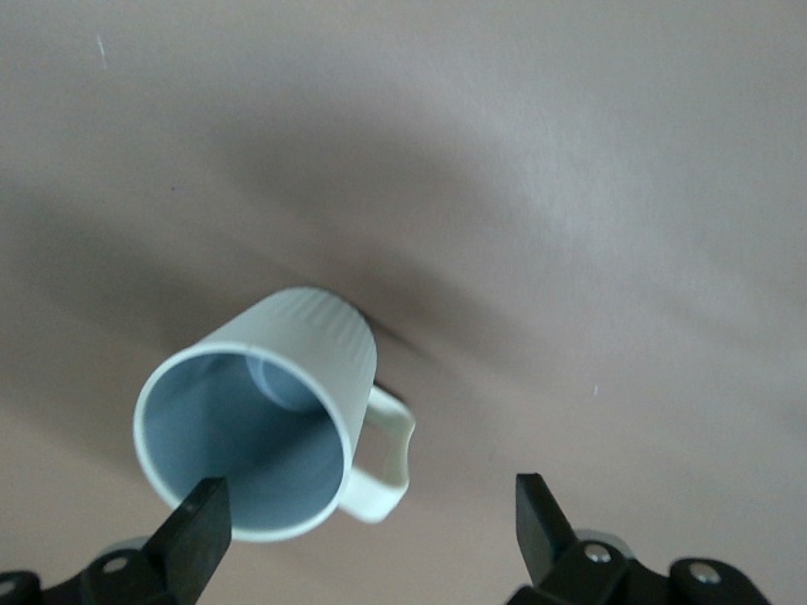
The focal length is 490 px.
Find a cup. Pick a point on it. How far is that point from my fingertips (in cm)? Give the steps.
Where the fingertips would meet: pixel (374, 482), depth ≈ 16.4 cm
Cup: pixel (261, 406), depth ≈ 26.3 cm
Forward = object depth - fingertip depth = 26.3 - 16.4 = 9.9 cm
Right of the fingertips ≈ -6.8 cm
Down from the fingertips ≈ -0.5 cm
Total distance = sqrt(forward^2 + right^2 + down^2) = sqrt(9.9^2 + (-6.8)^2 + (-0.5)^2) = 12.0 cm
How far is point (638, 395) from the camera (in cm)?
26.8
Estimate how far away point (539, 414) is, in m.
0.276
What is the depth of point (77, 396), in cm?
29.5
